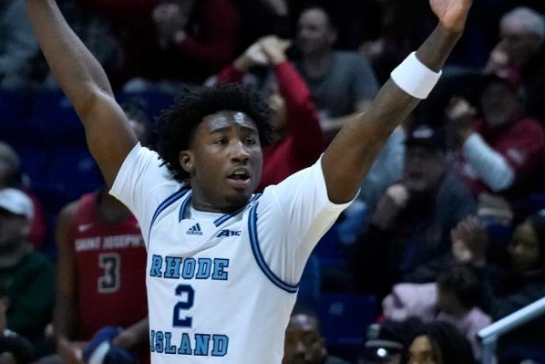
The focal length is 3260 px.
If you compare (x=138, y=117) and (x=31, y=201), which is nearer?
(x=138, y=117)

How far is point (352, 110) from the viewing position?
57.7 ft

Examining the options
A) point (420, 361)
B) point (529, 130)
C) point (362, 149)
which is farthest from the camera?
point (529, 130)

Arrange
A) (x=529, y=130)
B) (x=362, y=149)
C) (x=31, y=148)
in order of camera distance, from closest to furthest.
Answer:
(x=362, y=149)
(x=529, y=130)
(x=31, y=148)

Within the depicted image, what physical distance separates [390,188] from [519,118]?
1053 mm

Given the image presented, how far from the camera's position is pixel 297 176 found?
815cm

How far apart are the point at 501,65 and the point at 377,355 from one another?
3987 mm

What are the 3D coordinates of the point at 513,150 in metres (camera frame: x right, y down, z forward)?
(1.22, -0.16, 16.47)

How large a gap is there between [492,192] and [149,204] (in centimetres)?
807

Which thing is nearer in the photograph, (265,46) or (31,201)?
(265,46)

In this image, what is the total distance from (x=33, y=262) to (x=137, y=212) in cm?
768

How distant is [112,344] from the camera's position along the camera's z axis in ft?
39.9

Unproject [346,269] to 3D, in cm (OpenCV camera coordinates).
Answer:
(38, 44, 1655)

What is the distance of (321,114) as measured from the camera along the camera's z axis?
1760 cm

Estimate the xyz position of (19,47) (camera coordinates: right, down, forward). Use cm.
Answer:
(-165, -87, 2120)

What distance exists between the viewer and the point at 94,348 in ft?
39.9

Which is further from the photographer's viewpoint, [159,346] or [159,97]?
[159,97]

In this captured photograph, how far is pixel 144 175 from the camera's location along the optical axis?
8.70m

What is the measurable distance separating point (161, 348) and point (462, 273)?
6013 mm

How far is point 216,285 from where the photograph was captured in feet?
26.4

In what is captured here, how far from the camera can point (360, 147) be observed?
7.76 metres

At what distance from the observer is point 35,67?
21.4m

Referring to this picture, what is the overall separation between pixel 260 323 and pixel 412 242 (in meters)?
7.99
